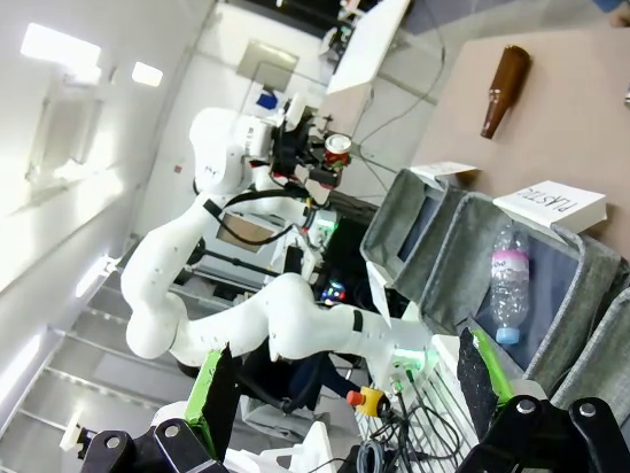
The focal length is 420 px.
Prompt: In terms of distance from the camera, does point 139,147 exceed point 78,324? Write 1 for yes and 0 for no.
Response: 1

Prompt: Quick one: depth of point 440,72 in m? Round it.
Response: 2.1 m

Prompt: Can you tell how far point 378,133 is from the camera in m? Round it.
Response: 2.2 m

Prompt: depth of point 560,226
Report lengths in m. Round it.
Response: 0.4 m

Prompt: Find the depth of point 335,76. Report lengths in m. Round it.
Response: 2.8 m

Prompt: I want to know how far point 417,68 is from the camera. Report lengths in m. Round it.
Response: 2.1 m

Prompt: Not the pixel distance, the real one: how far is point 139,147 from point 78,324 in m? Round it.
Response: 2.0 m

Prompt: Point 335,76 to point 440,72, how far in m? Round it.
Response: 1.0 m

